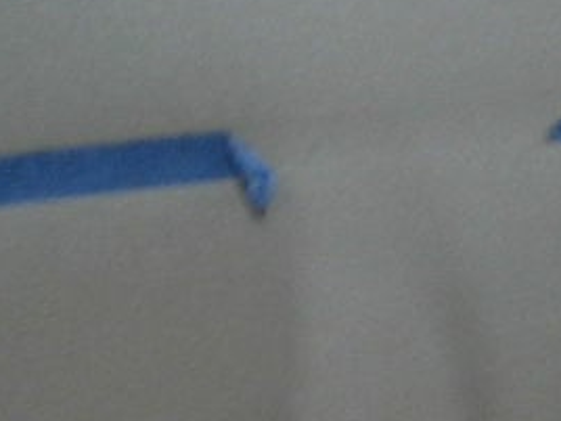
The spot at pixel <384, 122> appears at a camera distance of twenty centimetres.
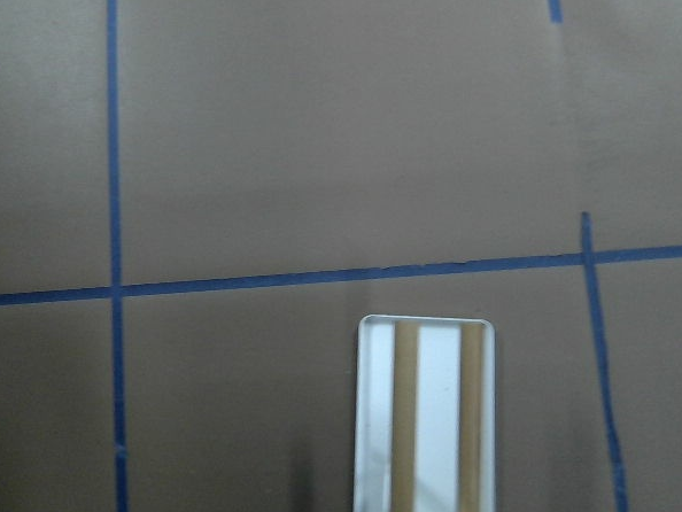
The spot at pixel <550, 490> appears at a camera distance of forty-one centimetres.
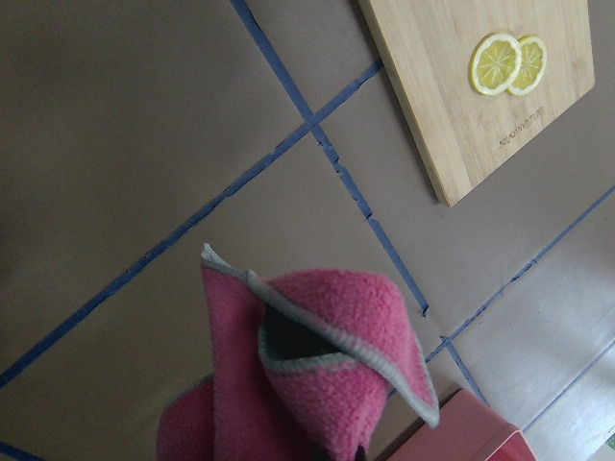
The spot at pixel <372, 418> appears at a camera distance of fourteen centimetres.
